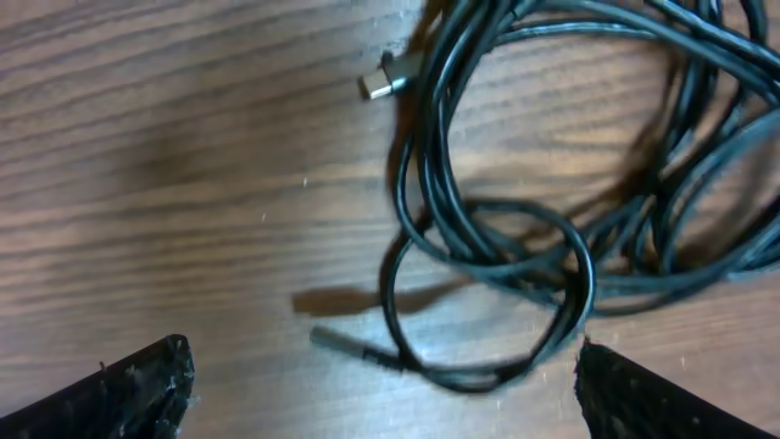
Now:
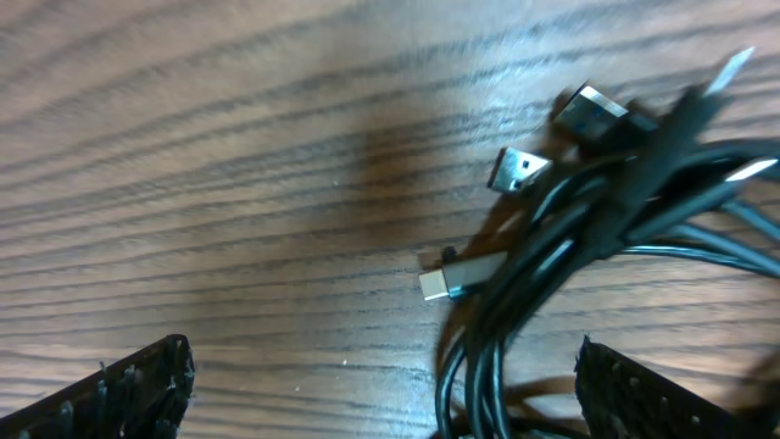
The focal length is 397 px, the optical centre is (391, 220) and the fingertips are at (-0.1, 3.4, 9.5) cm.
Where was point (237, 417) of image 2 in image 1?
[211, 255]
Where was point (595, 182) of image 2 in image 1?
out of view
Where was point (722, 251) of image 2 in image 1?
[614, 20]
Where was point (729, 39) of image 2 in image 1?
out of view
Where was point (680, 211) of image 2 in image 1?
out of view
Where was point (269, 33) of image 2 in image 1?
out of view
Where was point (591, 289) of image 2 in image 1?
[511, 79]
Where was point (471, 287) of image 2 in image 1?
[409, 81]
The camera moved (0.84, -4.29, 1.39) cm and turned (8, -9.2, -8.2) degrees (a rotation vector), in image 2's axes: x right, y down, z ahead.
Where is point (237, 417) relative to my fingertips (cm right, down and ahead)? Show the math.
In image 1: (211, 255)
Lens distortion: small
With the camera's turn undone = (211, 255) rotated by (-8, 9.2, 8.2) degrees = (274, 287)
Shift in y = 287 - 417 = -130 px
Pixels from centre = 287 - 220 = 67 px
Depth = (focal length · move down - pixels from centre · move ahead) / shift = (397 · (-4.29) - 67 · 1.39) / (-130) = (-1703.13 - 93.13) / (-130) = -1796.26 / (-130) = 13.8 cm
Right of the camera = (x - centre x) · depth / focal length = (237 - 391) · 13.8 / 397 = -5.4 cm
Down from the camera = (y - centre y) · depth / focal length = (417 - 220) · 13.8 / 397 = 6.8 cm
Offset = (right, down, depth) - fingertips = (-5.4, 6.8, 13.8) - (-0.1, 3.4, 9.5) = (-5.3, 3.4, 4.3) cm
Would closing now pinch that exact spot? no
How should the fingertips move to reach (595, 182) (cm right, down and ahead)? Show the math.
In image 1: out of view, so can't triangulate
Estimated depth ≈ 10.3 cm
Right of the camera = (x - centre x) · depth / focal length = (595 - 391) · 10.3 / 397 = 5.3 cm
Down from the camera = (y - centre y) · depth / focal length = (182 - 220) · 10.3 / 397 = -1.0 cm
Offset = (right, down, depth) - fingertips = (5.3, -1.0, 10.3) - (-0.1, 3.4, 9.5) = (5.4, -4.4, 0.8) cm
Would closing now pinch that exact spot? no
